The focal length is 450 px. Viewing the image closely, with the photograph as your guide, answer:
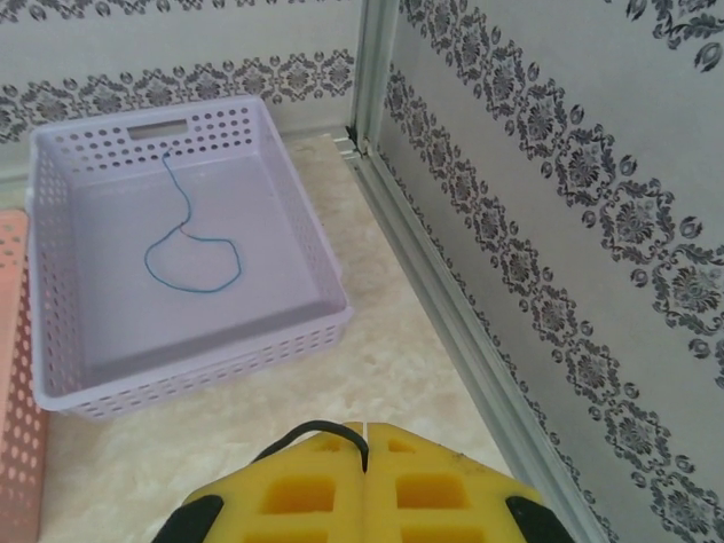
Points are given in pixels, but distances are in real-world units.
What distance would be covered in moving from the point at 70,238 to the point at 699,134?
22.21 inches

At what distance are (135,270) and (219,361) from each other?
0.650 feet

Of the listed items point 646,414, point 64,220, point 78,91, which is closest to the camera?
point 646,414

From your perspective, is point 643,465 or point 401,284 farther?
point 401,284

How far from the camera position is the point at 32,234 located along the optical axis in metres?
0.41

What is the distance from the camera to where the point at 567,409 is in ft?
1.42

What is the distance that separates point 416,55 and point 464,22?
10.7 centimetres

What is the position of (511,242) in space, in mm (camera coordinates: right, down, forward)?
(151, -29, 454)

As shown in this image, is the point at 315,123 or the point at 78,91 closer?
the point at 78,91

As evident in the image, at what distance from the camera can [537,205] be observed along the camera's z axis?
0.41 m

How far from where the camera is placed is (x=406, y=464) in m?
0.07

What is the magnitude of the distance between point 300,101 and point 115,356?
1.371 ft

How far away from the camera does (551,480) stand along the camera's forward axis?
436 mm

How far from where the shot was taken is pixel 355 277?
51.6 cm

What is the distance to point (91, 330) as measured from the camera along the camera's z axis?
44.0 cm

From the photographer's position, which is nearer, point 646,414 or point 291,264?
point 646,414

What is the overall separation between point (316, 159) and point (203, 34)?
20.1cm

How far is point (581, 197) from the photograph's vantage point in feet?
1.17

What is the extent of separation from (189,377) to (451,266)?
34.4cm

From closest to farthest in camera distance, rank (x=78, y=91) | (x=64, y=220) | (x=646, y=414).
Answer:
(x=646, y=414), (x=64, y=220), (x=78, y=91)

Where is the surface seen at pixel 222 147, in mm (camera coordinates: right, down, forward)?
(-182, -162, 590)

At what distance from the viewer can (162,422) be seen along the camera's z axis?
1.317ft

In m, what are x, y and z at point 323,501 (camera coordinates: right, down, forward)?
(-0.006, 0.037, 0.071)
